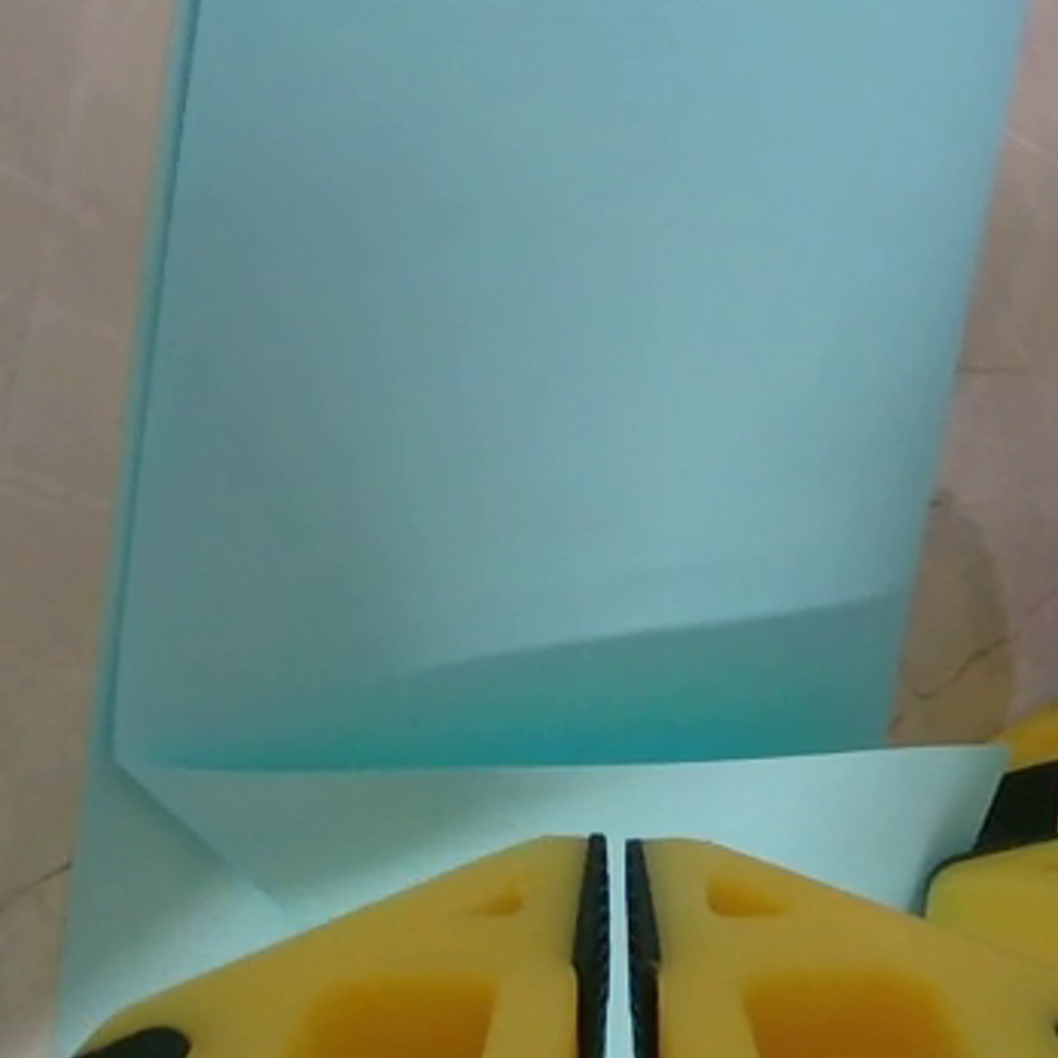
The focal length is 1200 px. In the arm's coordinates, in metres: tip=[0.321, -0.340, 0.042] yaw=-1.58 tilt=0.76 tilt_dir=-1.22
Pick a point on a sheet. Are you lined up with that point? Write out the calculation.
Sheet: pixel (565, 260)
Going straight down, the gripper lands at: (475, 809)
Gap right in the picture ≈ 0.013 m
Gap up in the picture ≈ 0.047 m
Picture right, in the arm's axes = (cos(yaw), sin(yaw)) = (cos(-1.58), sin(-1.58)) = (-0.009, -1.000)
Picture up, in the arm's axes = (-sin(yaw), cos(yaw)) = (1.000, -0.009)
Move = gap right · picture right + gap up · picture up = 0.013 · (-0.009, -1.000) + 0.047 · (1.000, -0.009) = (0.047, -0.013) m
New position = tip + move = (0.321, -0.340) + (0.047, -0.013) = (0.368, -0.353) m
Distance to move = √(0.047² + (-0.013)²) = 0.049 m
Lined up (within 0.02 m)? 0.049 ≥ 0.02, so no
